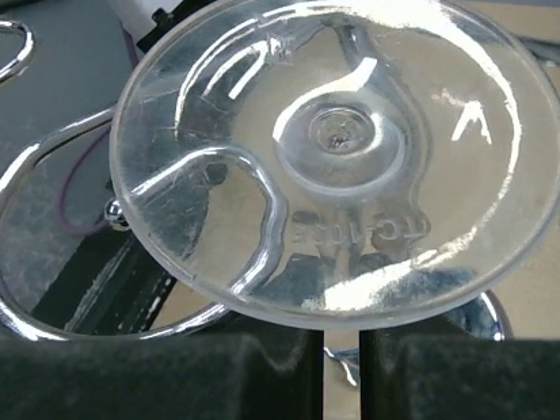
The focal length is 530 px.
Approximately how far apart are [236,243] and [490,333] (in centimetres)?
34.1

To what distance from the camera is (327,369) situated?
0.074m

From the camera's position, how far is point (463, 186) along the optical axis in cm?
7.3

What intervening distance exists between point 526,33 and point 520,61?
1.824ft

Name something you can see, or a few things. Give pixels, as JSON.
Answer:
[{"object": "clear wine glass", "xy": [339, 148]}]

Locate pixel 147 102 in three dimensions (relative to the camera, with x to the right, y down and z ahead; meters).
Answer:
(-0.021, -0.017, 0.087)

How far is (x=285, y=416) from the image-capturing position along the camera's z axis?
0.053 meters

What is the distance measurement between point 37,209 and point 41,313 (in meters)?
0.130

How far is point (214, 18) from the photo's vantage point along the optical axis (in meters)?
0.094

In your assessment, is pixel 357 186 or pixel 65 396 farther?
pixel 357 186

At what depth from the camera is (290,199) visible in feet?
0.257

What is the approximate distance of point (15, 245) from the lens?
56.8cm

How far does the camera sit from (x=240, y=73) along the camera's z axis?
3.55 inches

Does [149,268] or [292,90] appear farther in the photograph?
[149,268]

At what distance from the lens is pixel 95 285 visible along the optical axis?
1.670ft

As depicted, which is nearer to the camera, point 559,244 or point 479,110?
point 479,110

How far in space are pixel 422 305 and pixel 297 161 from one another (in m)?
0.030

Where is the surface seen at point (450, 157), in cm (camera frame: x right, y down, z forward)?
(2.5, -0.8, 7.7)
